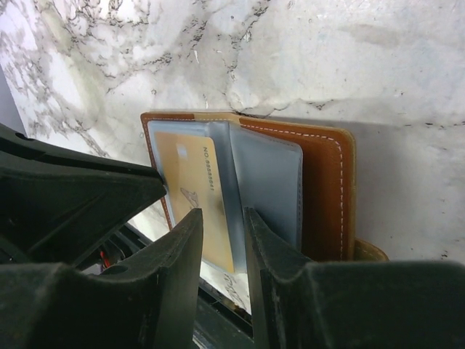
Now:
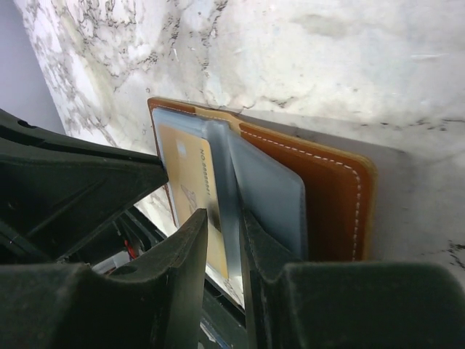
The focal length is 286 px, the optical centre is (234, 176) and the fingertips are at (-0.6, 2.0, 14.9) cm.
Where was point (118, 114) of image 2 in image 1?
[108, 117]
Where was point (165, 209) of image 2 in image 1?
[158, 214]
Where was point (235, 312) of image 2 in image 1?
[233, 317]
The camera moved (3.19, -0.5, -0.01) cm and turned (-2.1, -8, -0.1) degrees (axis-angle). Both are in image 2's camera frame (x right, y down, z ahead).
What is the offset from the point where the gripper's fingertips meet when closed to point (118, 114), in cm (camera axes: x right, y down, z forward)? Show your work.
In image 1: (108, 117)
Lens distortion: small
Corrected for the turn = (108, 117) rotated by (2.1, 8, 0.1) degrees = (153, 109)
Disparity in x = 153 - 118 = 35 px
Pixels from centre = 153 - 234 = -81 px
Depth = (focal length * move right - pixels from centre * move ahead) / disparity = (286 * 3.19 - (-81) * (-0.01)) / 35 = (912.34 - 0.81) / 35 = 911.53 / 35 = 26.0 cm
Right of the camera: about -10.7 cm
Down from the camera: about -5.6 cm
From the fingertips = (right, down, depth) - fingertips = (-10.7, -5.6, 26.0) - (-0.6, 2.0, 14.9) = (-10.1, -7.6, 11.1) cm
Between the fingers? no
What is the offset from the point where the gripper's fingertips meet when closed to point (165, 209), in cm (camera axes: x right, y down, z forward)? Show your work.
In image 1: (158, 214)
Lens distortion: small
Corrected for the turn = (158, 214) rotated by (2.1, 8, 0.1) degrees = (200, 202)
Disparity in x = 200 - 165 = 35 px
Pixels from centre = 200 - 234 = -34 px
Depth = (focal length * move right - pixels from centre * move ahead) / disparity = (286 * 3.19 - (-34) * (-0.01)) / 35 = (912.34 - 0.34) / 35 = 912 / 35 = 26.1 cm
Right of the camera = (x - centre x) * depth / focal length = (165 - 234) * 26.1 / 286 = -6.3 cm
Down from the camera = (y - centre y) * depth / focal length = (209 - 176) * 26.1 / 286 = 3.0 cm
From the fingertips = (right, down, depth) - fingertips = (-6.3, 3.0, 26.1) - (-0.6, 2.0, 14.9) = (-5.7, 1.0, 11.2) cm
Between the fingers? no
